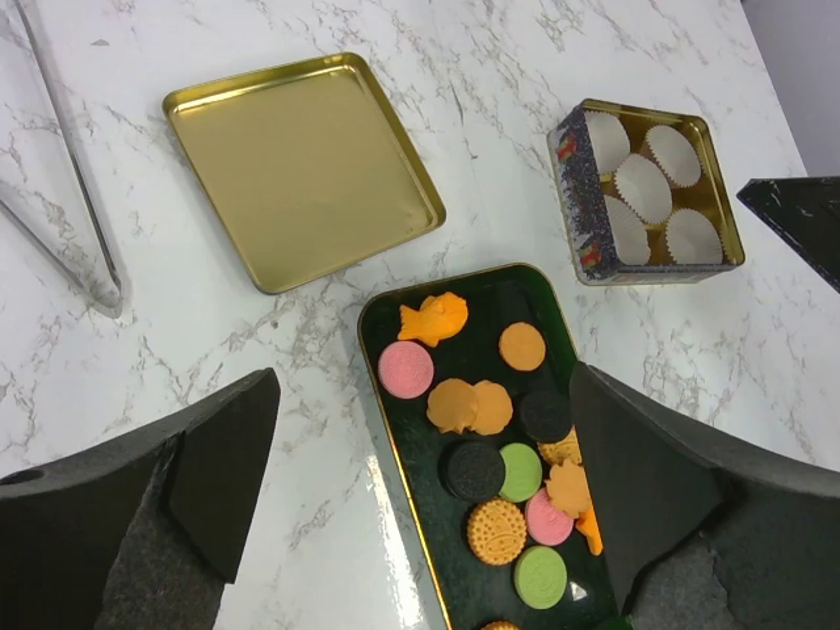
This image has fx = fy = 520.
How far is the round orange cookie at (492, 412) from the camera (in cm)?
40.6
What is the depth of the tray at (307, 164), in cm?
42.5
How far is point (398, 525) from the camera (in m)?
0.38
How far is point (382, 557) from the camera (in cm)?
36.5
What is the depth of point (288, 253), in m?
0.40
